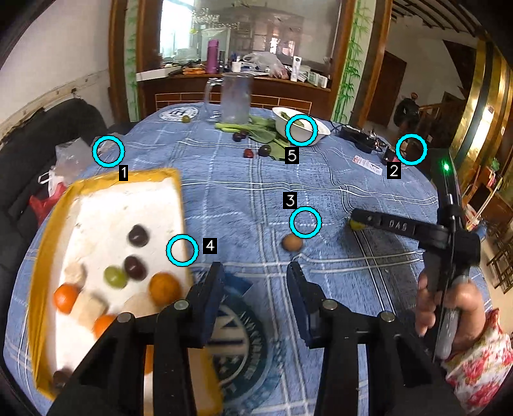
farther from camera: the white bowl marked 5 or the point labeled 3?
When the white bowl marked 5 and the point labeled 3 are compared by camera distance, the farther is the white bowl marked 5.
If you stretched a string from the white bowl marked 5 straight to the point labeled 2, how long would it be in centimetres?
Measured in 3D, the distance from the white bowl marked 5 to the point labeled 2 is 330.6 cm.
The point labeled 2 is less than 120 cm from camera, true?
Nope
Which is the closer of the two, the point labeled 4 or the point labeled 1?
Between the point labeled 1 and the point labeled 4, the nearer to the camera turns out to be the point labeled 4.
